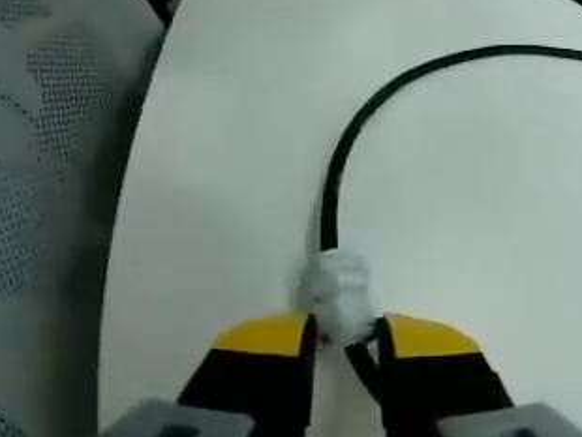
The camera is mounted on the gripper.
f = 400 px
- the gland at <338, 289> depth: 130 mm
- the gland at <338, 289> / the spot at pixel <27, 162> distance: 165 mm
- the spot at pixel <457, 120>–the spot at pixel <436, 250> distance: 79 mm
- 3D distance between the spot at pixel <147, 235> and the spot at pixel <524, 207>: 169 mm
- closer: the spot at pixel <534, 235> or the spot at pixel <457, 120>: The spot at pixel <534, 235>
- camera proximity the spot at pixel <147, 235> vs the spot at pixel <477, 81>: The spot at pixel <147, 235>
- depth reading for the spot at pixel <436, 250>: 152 mm
